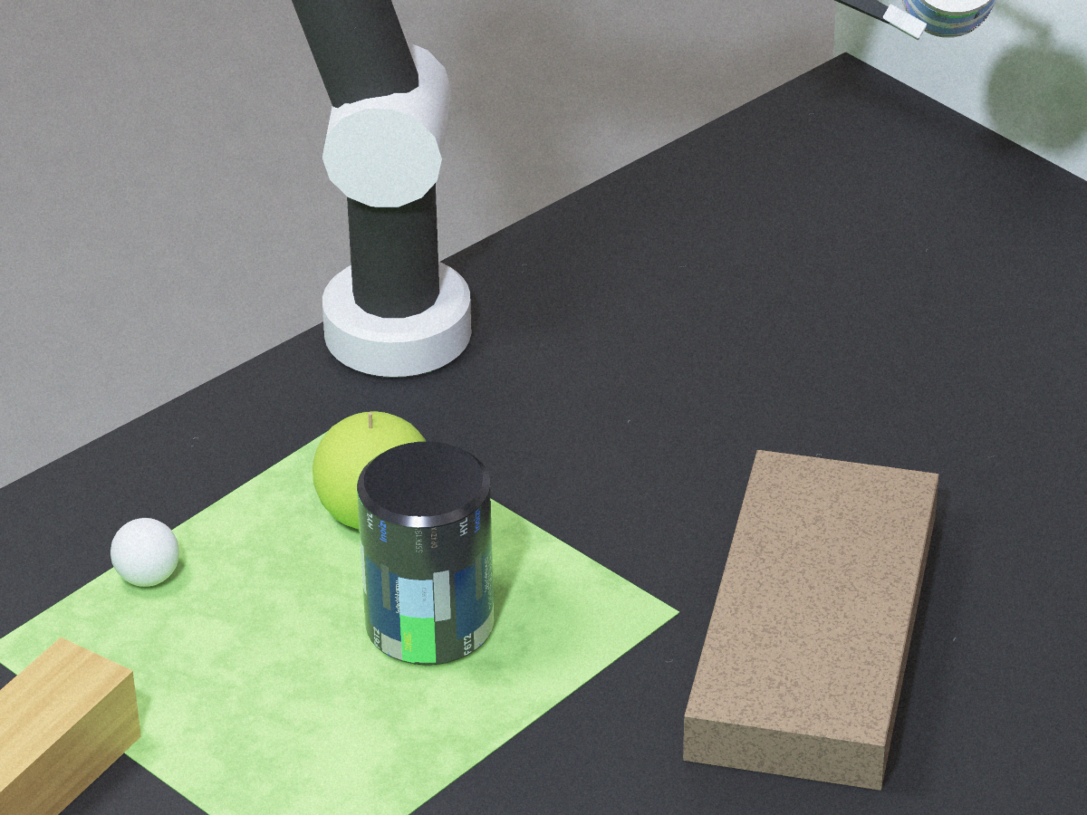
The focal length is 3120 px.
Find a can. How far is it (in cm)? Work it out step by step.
Location: (426, 552)
Endpoints: (422, 441), (428, 664)
Size in the image = √((428 − 422)² + (664 − 441)²) = 223 px
Actual size ≈ 12.6 cm
Distance from the camera = focal length × actual size ÷ size in the image = 3120 × 12.6 ÷ 223 = 176.3 cm
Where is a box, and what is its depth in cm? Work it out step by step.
Location: (812, 620)
Endpoints: (716, 598), (910, 636)
Size in the image = √((910 − 716)² + (636 − 598)²) = 198 px
Actual size ≈ 11.1 cm
Distance from the camera = focal length × actual size ÷ size in the image = 3120 × 11.1 ÷ 198 = 174.9 cm
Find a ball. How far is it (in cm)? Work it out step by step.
Location: (144, 551)
Endpoints: (129, 582), (160, 521)
Size in the image = √((160 − 129)² + (582 − 521)²) = 68 px
Actual size ≈ 3.9 cm
Distance from the camera = focal length × actual size ÷ size in the image = 3120 × 3.9 ÷ 68 = 178.9 cm
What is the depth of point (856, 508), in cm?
182.3
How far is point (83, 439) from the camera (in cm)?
295.9
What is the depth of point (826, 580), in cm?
177.3
